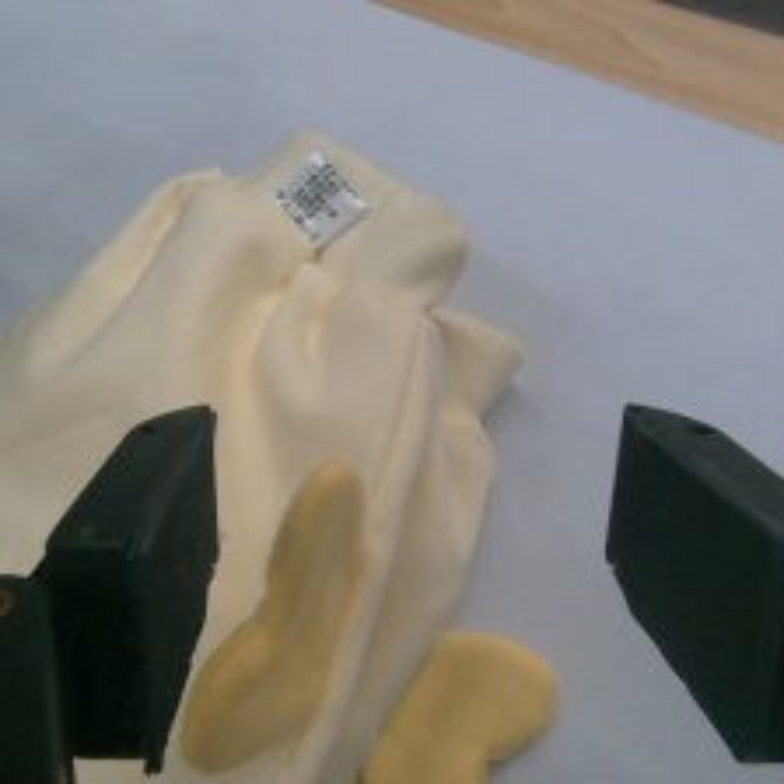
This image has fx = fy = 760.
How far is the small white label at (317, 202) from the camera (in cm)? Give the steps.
Actual size ≈ 1.5 cm
Edge pixels: (298, 223), (342, 178)
Size in the image = √((342 − 298)² + (223 − 178)²) = 63 px
Distance from the camera = focal length × actual size ÷ size in the image = 760 × 1.5 ÷ 63 = 18.1 cm
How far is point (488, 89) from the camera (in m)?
0.286
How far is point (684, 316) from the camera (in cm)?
21.1
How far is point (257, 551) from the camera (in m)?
0.145
